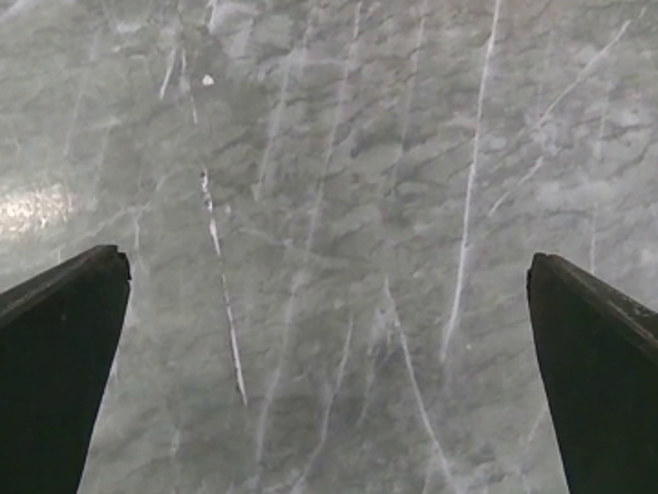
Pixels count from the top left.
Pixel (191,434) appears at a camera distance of 12.6 inches.
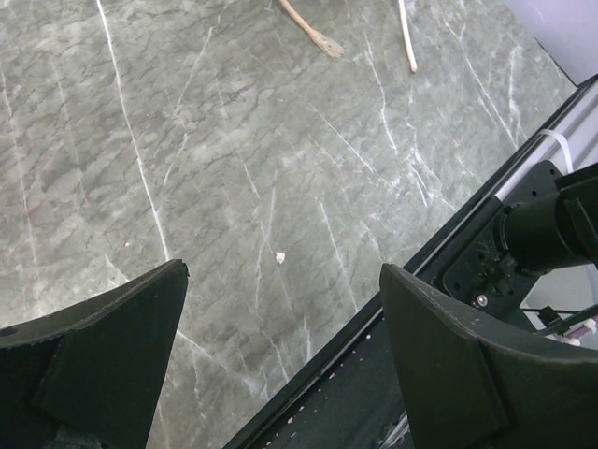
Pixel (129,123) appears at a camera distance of 10.8 inches.
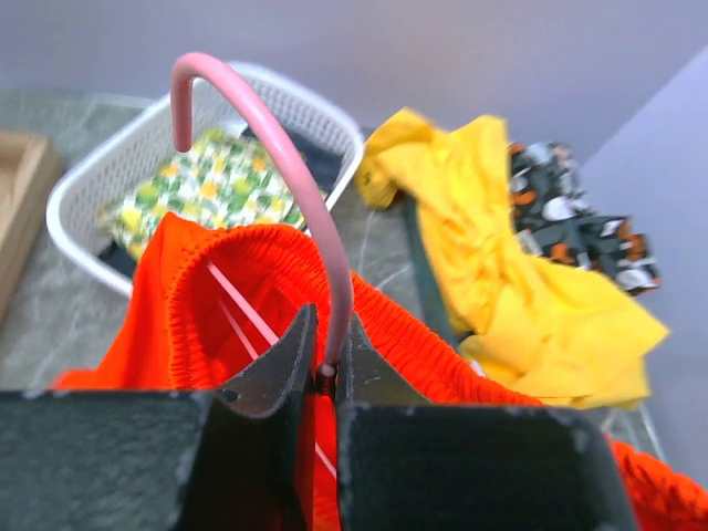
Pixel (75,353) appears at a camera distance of 17.2 inches.
